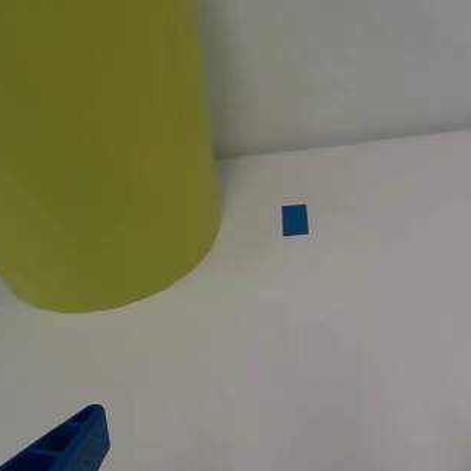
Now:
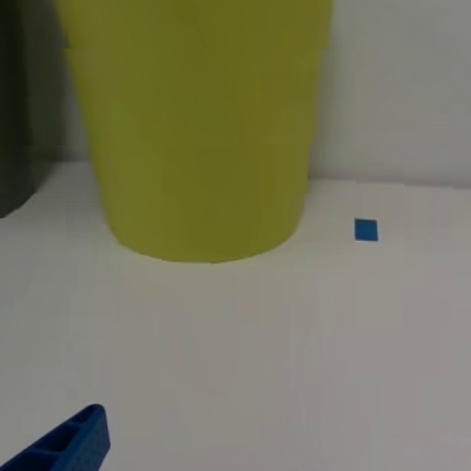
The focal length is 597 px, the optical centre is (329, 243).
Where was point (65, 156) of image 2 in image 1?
out of view
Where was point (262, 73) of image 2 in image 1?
[118, 95]
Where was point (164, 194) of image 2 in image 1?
[47, 248]
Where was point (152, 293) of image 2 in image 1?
[60, 361]
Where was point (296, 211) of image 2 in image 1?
[210, 218]
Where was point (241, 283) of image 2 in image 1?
[160, 326]
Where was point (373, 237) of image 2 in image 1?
[303, 228]
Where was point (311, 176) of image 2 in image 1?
[229, 155]
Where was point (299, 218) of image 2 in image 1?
[217, 222]
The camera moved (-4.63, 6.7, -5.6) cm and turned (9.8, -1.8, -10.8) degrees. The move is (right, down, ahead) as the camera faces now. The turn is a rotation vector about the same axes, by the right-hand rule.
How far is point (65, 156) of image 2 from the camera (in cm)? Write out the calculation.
In image 1: out of view, so can't triangulate
Estimated depth ≈ 59.3 cm
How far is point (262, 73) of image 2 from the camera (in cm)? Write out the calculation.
In image 1: (118, 95)
Lens distortion: small
Corrected for the turn = (118, 95) rotated by (-9.8, 1.8, 10.8) degrees = (166, 167)
Parallax in x = 166 - 262 = -96 px
Pixels from centre = 166 - 329 = -163 px
Depth = (focal length * move right - pixels from centre * move ahead) / parallax = (597 * (-4.63) - (-163) * (-5.6)) / (-96) = (-2764.11 - 912.8) / (-96) = -3676.91 / (-96) = 38.3 cm
